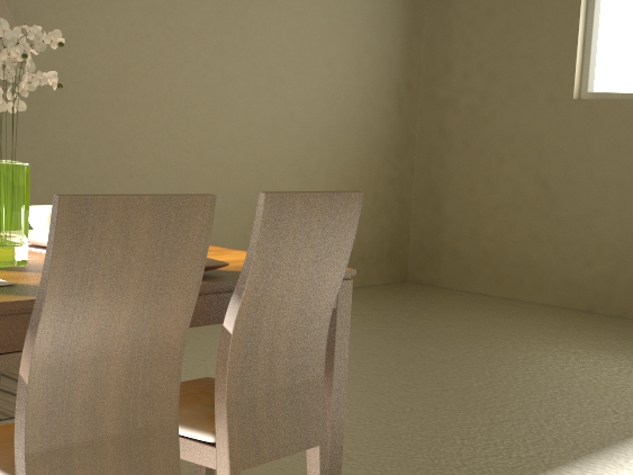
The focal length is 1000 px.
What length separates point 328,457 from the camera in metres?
2.72

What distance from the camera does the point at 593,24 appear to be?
23.9 feet

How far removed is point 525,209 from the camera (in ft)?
24.9

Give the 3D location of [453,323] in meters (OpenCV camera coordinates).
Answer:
(0.89, 0.56, 6.51)

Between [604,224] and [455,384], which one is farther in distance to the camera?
[604,224]

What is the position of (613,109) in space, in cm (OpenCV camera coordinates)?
(210, -90, 710)

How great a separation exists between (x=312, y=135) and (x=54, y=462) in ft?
18.4

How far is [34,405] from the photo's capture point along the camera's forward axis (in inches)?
69.2

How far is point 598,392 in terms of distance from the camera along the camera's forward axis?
15.9ft

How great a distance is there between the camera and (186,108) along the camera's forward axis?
6343 millimetres

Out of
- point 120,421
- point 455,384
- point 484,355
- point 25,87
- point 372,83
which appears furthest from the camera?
point 372,83

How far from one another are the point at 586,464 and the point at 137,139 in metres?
3.48

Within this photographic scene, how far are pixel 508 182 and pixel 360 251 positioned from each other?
4.12ft

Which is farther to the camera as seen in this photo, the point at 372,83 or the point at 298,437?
the point at 372,83

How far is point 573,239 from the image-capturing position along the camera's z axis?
7.33m

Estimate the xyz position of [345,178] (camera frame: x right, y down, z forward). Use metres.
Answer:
(0.22, -0.45, 7.60)

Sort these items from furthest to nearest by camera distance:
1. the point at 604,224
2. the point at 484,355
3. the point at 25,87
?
the point at 604,224 → the point at 484,355 → the point at 25,87

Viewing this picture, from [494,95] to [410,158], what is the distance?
2.88 feet

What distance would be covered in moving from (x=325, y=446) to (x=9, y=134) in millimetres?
3577

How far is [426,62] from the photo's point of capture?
8141 millimetres

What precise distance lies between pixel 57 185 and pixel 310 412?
365 cm

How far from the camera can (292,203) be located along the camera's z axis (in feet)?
7.12

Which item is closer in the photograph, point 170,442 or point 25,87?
point 170,442
